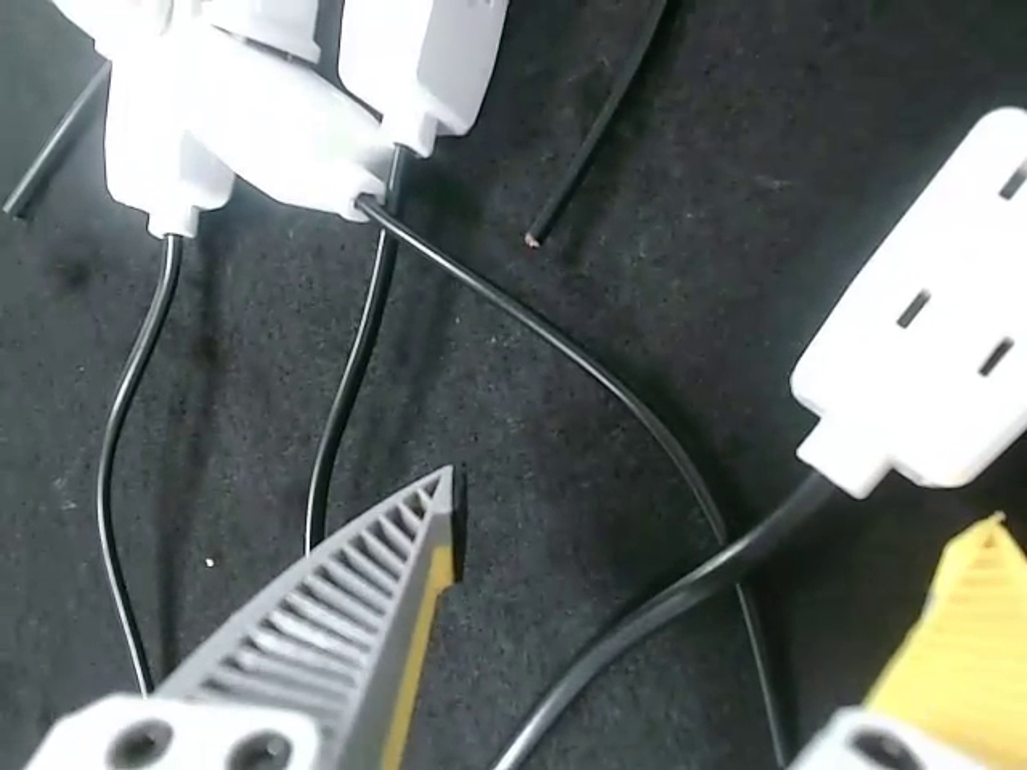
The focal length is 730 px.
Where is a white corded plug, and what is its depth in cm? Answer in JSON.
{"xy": [414, 56], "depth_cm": 13.9}
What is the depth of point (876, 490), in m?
0.122
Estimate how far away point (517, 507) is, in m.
0.147
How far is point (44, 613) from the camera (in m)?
0.202
